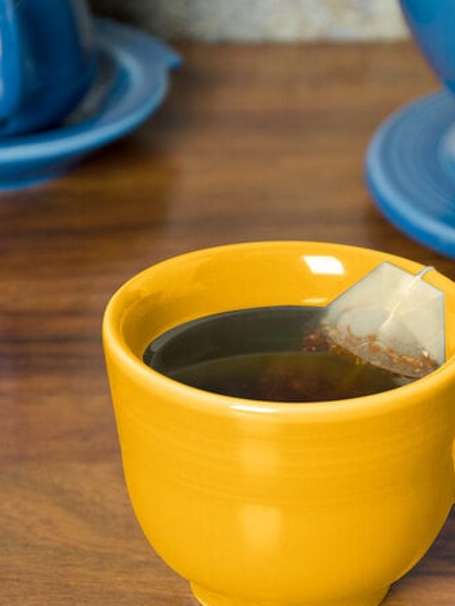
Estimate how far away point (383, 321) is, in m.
0.56
